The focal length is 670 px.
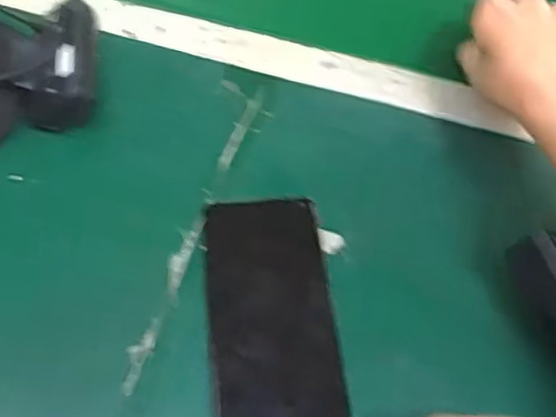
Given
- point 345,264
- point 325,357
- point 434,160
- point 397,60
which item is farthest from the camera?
point 397,60

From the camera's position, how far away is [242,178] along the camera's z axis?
1.526 ft

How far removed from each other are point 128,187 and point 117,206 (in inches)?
0.64

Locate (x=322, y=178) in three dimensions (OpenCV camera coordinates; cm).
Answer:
(3.0, -2.2, 47.4)

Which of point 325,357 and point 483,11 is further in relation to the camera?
point 483,11

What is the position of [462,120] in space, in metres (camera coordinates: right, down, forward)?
(0.130, -0.064, 0.492)

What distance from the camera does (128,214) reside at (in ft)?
1.517

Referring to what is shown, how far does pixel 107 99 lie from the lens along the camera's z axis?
49.4cm

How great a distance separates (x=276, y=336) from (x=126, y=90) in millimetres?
225

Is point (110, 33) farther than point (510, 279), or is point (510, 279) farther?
point (110, 33)

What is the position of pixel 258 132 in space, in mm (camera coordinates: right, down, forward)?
(-15, -55, 484)

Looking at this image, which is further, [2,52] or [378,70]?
[378,70]

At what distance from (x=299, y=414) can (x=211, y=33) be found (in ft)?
1.001

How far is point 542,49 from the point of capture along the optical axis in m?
0.424

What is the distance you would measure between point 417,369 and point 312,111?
195mm

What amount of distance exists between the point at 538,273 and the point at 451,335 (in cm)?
6.2

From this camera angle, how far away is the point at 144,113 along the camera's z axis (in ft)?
1.619

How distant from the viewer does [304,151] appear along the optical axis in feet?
1.587

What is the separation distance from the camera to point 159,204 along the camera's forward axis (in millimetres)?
464

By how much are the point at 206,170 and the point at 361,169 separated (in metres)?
0.109

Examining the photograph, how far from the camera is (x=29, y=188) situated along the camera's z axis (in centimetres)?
45.5

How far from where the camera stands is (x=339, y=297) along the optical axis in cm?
42.7

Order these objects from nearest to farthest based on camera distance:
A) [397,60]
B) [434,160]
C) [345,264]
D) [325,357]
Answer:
1. [325,357]
2. [345,264]
3. [434,160]
4. [397,60]
